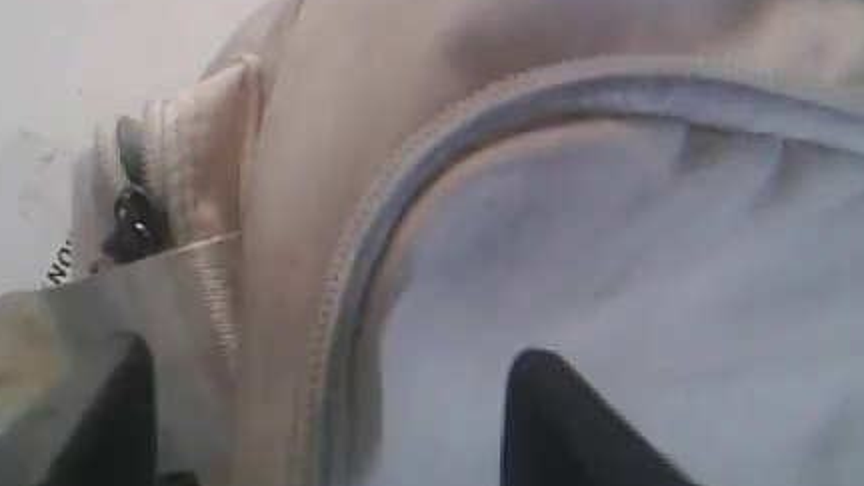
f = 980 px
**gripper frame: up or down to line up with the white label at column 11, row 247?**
Move down.

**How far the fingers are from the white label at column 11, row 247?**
22.2 cm away.

